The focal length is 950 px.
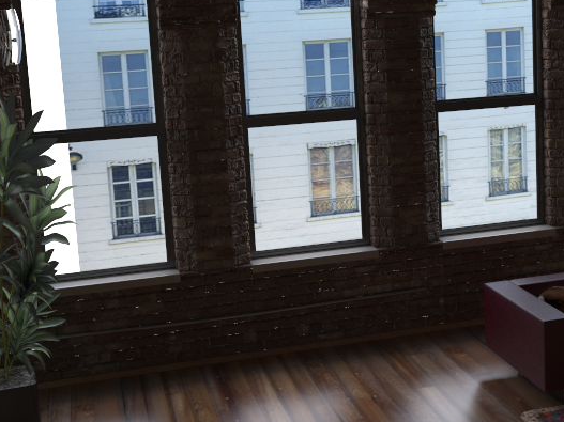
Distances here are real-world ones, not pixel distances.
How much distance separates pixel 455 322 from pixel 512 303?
4.53 feet

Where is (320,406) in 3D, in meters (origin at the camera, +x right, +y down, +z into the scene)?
(0.25, 1.23, 6.08)

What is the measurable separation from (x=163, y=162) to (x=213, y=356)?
144 cm

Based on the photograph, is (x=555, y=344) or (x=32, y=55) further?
(x=32, y=55)

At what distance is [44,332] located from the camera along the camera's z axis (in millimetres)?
6381

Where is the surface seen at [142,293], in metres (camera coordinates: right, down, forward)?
(-0.97, 0.57, 6.75)

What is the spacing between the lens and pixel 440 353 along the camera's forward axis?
682cm

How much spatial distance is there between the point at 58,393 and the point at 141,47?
7.95ft

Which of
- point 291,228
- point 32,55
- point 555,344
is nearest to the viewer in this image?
point 555,344

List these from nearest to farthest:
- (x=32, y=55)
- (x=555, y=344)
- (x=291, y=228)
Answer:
(x=555, y=344) → (x=32, y=55) → (x=291, y=228)

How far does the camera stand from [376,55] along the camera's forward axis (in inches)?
268

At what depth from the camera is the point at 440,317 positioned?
23.9ft

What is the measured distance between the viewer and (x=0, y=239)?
5.85m

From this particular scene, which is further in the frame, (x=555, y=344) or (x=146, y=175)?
(x=146, y=175)

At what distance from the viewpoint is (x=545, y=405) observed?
19.2 ft

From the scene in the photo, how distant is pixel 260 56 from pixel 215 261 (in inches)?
59.2

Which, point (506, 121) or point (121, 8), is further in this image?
point (506, 121)

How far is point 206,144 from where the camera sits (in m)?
6.63

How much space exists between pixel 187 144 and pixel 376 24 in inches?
63.2

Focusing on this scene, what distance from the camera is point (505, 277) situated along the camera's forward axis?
7.34 m

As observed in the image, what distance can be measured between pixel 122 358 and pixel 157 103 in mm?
1807

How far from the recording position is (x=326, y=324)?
23.2ft

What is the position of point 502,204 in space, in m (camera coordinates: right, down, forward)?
(1.74, -0.05, 7.40)
